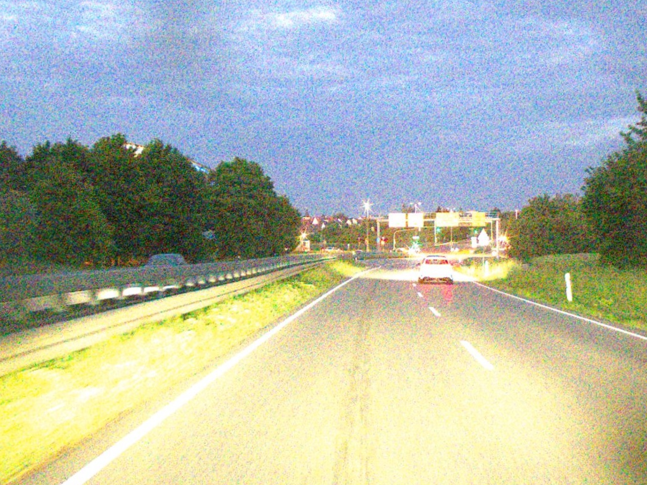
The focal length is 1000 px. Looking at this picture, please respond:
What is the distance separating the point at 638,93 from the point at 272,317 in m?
33.1

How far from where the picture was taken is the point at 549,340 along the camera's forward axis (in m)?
17.7

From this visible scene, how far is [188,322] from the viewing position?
1576cm

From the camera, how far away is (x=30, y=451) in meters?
6.92

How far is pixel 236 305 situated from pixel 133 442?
1110 cm

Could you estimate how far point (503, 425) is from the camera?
8.99m

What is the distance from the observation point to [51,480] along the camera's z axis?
6.72 m

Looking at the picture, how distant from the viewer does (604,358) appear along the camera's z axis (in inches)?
575

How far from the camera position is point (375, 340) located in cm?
1763

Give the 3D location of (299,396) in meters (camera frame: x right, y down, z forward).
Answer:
(-0.25, 1.57, 10.78)

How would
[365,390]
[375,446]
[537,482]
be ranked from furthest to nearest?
[365,390], [375,446], [537,482]

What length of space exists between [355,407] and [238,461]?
2.63m

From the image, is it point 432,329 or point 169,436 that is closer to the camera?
point 169,436

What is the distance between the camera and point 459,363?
45.8 feet

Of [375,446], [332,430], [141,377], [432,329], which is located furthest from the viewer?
[432,329]

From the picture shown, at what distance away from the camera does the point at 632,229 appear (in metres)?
52.4

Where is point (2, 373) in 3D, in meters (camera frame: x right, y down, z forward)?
(-2.54, 0.99, 8.14)

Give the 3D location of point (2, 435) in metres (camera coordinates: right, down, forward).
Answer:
(-2.14, 1.23, 6.84)

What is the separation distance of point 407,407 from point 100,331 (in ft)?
12.1

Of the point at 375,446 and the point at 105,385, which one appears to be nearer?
the point at 375,446

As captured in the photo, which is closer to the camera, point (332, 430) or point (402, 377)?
point (332, 430)

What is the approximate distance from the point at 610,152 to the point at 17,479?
55.8m

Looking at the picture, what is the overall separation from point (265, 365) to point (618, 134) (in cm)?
3948
